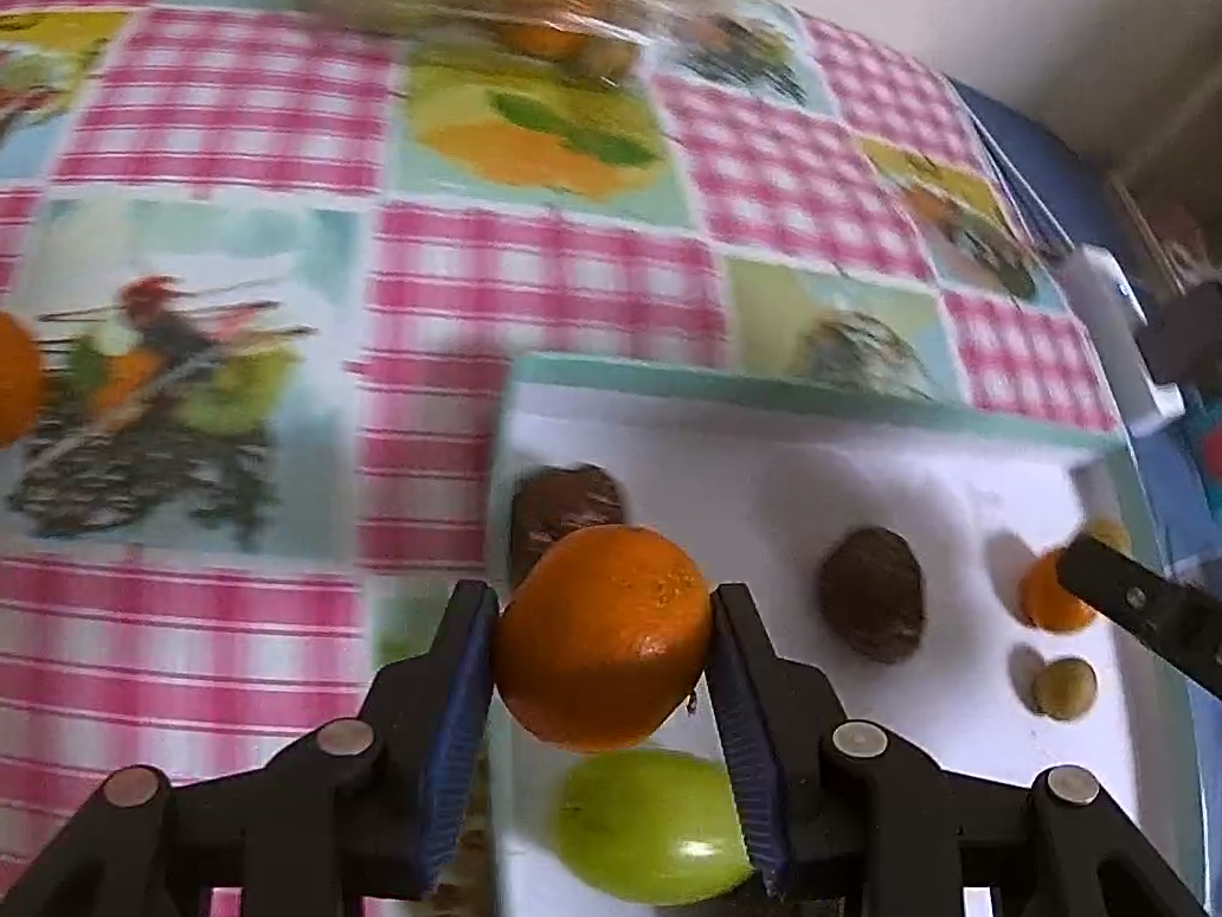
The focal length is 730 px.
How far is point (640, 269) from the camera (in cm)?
25.7
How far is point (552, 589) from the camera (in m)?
0.105
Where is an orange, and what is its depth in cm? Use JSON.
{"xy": [605, 639], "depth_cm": 10.0}
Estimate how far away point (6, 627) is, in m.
0.139
